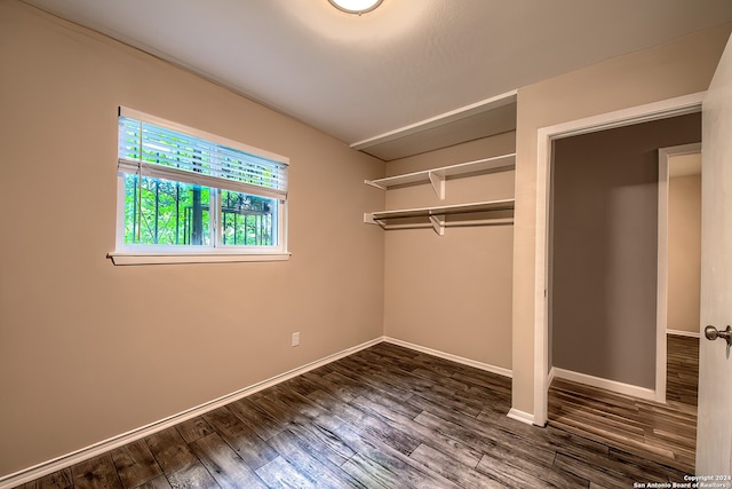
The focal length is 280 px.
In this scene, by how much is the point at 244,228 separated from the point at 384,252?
188 centimetres

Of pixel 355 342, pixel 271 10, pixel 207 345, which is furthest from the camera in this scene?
pixel 355 342

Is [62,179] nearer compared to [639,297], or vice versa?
[62,179]

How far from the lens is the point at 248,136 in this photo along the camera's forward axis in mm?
2326

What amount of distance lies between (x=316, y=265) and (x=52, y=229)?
1838 mm

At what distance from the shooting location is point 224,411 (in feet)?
6.85

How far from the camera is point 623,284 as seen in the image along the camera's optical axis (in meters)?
2.52

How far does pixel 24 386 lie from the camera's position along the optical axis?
1.43m

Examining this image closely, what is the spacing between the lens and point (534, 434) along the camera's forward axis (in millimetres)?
1872

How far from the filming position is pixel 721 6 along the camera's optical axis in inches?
53.2

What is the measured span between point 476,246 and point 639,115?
160cm

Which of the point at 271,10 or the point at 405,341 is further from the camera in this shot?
the point at 405,341

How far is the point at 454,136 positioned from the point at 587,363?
2554 mm

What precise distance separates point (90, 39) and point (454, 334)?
145 inches

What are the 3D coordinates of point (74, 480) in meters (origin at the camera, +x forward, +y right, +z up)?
(1.46, -1.51, -1.22)

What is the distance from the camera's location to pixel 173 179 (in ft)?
6.31

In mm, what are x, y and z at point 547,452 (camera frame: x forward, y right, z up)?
(1702, 1100, -1263)

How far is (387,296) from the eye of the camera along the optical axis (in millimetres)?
3732

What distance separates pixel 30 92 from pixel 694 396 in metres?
5.02

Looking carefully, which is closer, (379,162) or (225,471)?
(225,471)

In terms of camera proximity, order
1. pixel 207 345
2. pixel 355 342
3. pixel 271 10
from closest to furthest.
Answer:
pixel 271 10, pixel 207 345, pixel 355 342

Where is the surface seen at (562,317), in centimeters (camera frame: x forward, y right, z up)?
(281, 196, -73)

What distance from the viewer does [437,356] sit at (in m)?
3.22
